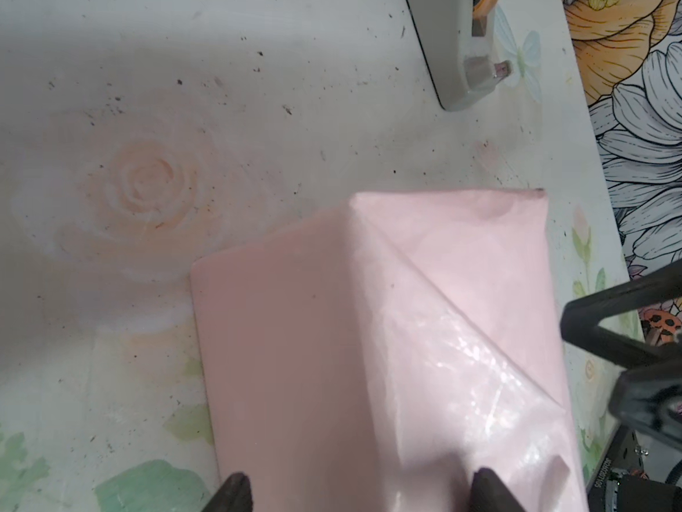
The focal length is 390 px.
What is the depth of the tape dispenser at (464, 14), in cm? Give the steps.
Actual span ~ 6.1 cm
Edge pixels: (415, 30), (496, 5)
Span in pixels = sqrt((496 - 415)**2 + (30 - 5)**2) = 85 px
Depth = focal length * actual span / span in pixels = 390 * 6.1 / 85 = 28.0 cm
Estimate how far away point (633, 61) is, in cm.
54.4
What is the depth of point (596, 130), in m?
0.603
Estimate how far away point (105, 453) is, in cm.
15.5
